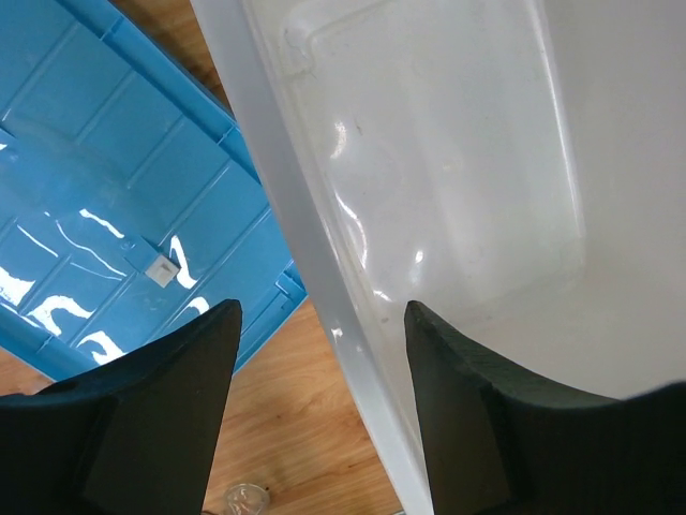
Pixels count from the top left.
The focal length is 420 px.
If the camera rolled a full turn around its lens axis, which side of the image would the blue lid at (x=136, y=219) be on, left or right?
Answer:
Left.
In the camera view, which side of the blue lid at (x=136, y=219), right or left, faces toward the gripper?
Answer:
Right.
